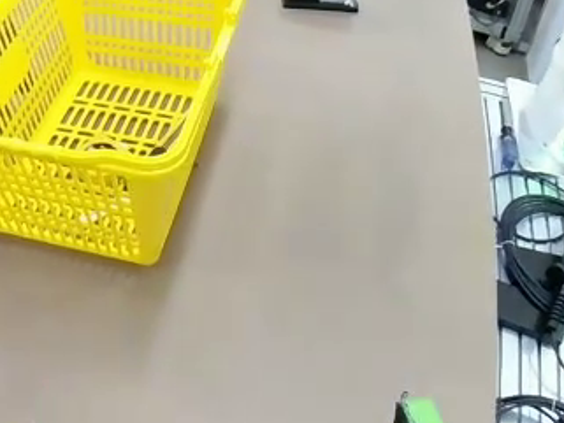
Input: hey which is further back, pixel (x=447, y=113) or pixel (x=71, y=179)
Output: pixel (x=447, y=113)
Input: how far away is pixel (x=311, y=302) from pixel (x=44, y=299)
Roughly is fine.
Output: 262 mm
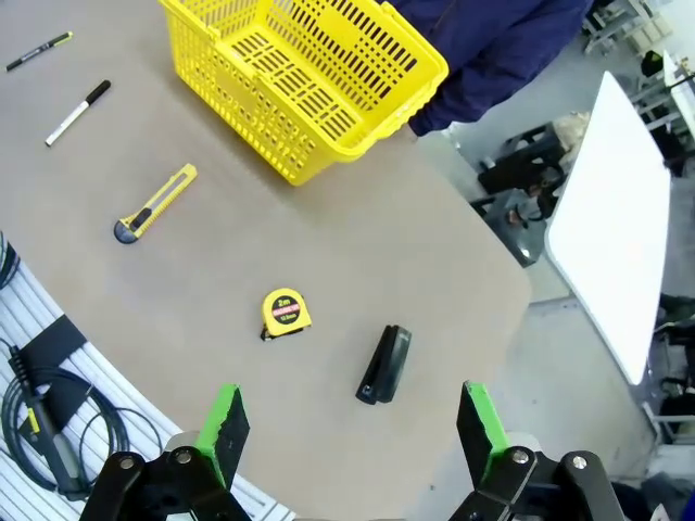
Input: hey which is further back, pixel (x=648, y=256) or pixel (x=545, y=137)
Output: pixel (x=545, y=137)
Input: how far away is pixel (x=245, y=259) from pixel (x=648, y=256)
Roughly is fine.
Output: 1292 mm
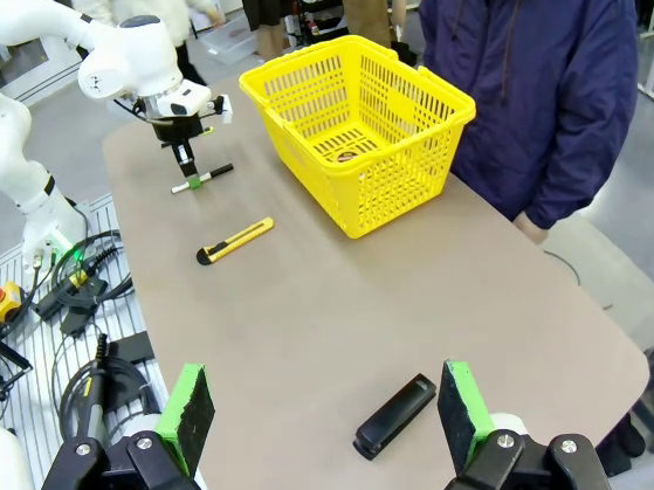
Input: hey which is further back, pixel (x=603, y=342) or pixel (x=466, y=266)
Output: pixel (x=466, y=266)
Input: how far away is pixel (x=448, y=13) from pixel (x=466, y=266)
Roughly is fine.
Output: 449 mm
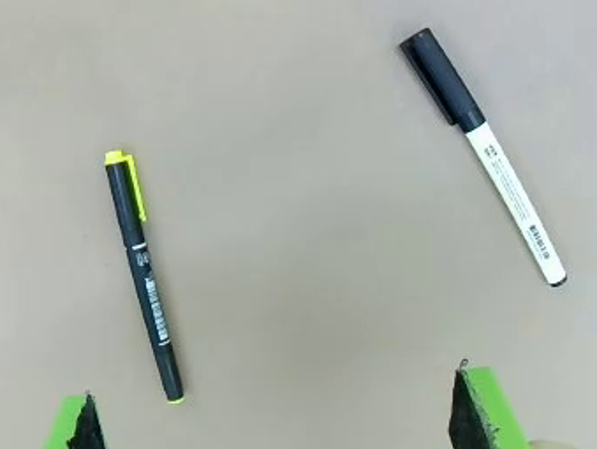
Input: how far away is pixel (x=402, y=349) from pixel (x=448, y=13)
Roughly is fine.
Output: 164 mm
